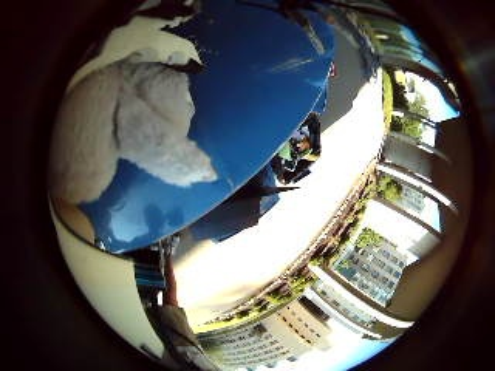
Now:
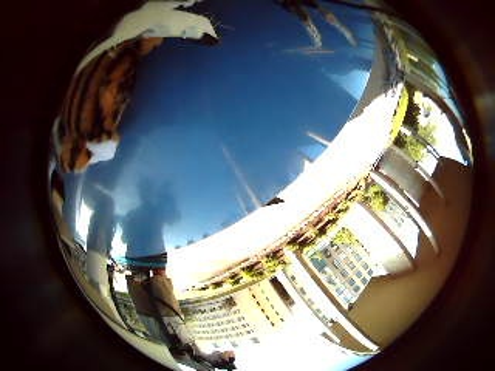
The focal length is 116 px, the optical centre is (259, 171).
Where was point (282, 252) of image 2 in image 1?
[307, 269]
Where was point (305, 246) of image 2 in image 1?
[330, 257]
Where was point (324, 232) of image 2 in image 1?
[346, 237]
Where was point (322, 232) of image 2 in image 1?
[345, 238]
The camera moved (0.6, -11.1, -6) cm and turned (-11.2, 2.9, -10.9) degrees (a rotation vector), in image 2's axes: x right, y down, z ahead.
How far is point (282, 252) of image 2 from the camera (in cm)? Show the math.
Match in image 1: (307, 269)
Lens distortion: too large to triangulate
Estimated depth ≈ 436.0 cm
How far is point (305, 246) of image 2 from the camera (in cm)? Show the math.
Match in image 1: (330, 257)
Lens distortion: too large to triangulate
Estimated depth ≈ 484.6 cm
